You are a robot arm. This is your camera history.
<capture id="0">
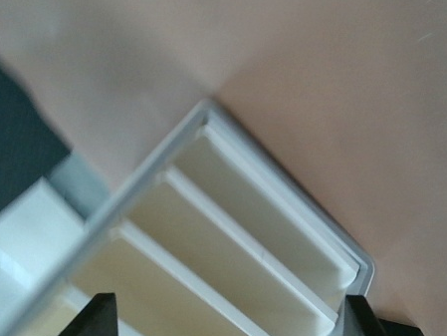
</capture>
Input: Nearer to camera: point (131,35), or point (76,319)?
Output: Point (76,319) sits closer.
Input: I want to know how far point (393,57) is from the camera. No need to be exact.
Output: That's 261mm.
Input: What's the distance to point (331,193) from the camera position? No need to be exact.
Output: It's about 409mm away.
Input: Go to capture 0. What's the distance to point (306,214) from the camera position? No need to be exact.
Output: 434mm from the camera.
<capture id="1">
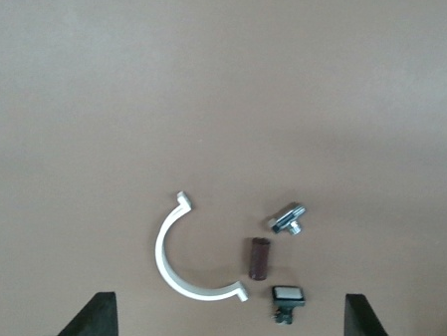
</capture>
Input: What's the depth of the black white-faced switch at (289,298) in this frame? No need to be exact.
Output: 602mm.
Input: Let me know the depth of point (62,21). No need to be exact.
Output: About 544mm from the camera.
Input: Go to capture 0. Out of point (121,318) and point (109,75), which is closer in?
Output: Point (121,318) sits closer.
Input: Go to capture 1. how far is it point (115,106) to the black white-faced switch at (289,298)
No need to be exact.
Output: Around 393mm.
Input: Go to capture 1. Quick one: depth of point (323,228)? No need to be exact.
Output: Estimated at 610mm.
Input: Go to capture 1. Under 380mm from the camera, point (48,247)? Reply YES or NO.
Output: NO
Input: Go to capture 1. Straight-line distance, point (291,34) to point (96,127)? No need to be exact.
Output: Looks like 312mm.
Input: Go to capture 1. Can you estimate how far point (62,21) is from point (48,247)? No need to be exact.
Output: approx 332mm
